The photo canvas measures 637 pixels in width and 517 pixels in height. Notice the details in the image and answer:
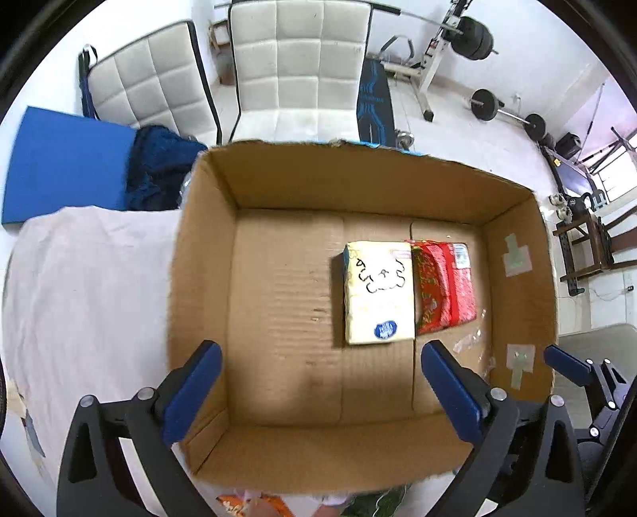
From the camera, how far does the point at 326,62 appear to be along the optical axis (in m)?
0.53

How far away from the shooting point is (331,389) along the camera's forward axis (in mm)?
235

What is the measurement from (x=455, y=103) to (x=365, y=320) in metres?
2.02

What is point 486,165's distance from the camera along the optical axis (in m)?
1.23

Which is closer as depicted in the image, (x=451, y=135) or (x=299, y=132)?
(x=299, y=132)

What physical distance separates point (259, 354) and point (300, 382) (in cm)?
5.1

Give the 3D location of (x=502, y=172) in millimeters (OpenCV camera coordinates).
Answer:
(1243, -667, 1243)

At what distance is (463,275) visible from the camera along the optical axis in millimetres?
246

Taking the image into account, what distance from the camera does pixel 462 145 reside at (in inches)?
49.01

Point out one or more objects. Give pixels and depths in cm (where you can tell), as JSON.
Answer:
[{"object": "red snack packet", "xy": [444, 288], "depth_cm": 23.9}, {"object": "cardboard box", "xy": [319, 461]}, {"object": "yellow tissue pack", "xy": [378, 294], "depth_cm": 22.9}]

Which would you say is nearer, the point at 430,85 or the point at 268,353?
the point at 268,353

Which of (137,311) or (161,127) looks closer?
(137,311)

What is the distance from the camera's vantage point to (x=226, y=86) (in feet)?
3.92

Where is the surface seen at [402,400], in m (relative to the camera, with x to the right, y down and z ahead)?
(0.091, 0.148, 0.238)

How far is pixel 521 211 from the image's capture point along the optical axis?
0.672 ft

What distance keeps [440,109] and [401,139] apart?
2.146ft

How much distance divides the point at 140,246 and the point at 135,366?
0.15 meters

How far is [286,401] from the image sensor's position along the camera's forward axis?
0.23 metres
